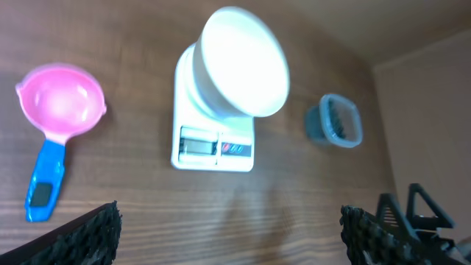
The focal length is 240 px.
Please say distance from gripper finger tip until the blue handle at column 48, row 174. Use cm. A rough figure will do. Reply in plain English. 24 centimetres away.
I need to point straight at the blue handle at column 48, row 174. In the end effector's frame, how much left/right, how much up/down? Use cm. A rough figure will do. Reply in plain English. Shift 19 centimetres to the left and 7 centimetres down.
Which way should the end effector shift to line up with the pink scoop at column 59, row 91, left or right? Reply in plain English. Hmm, left.
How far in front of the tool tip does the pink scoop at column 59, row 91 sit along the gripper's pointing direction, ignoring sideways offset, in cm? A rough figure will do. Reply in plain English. The pink scoop at column 59, row 91: 20 centimetres.
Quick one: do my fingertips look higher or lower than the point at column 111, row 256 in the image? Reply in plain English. The fingertips are higher in the image.
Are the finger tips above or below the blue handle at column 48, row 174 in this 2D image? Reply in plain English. The finger tips appear below the blue handle at column 48, row 174 in the 2D image.
